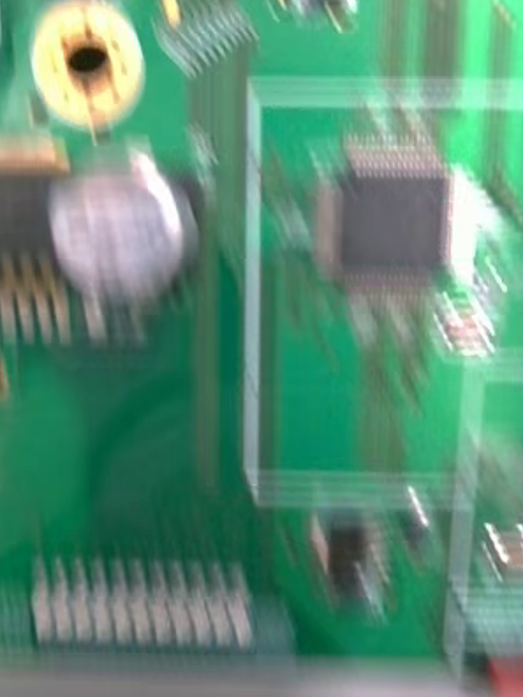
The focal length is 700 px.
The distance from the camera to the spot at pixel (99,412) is 6.5 cm.
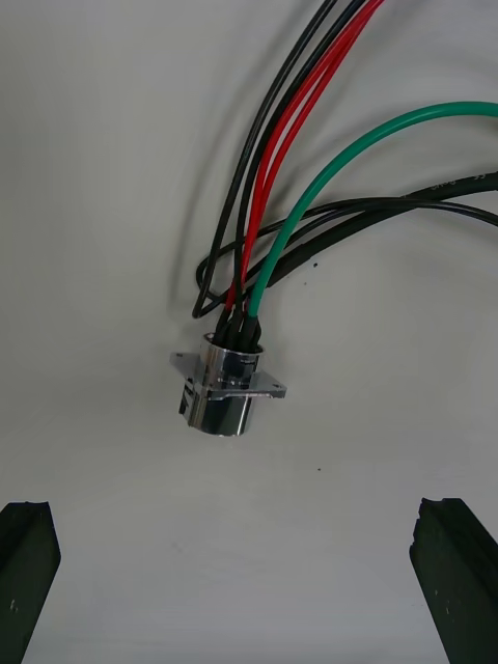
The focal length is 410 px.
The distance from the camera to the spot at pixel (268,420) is 16.6 cm.
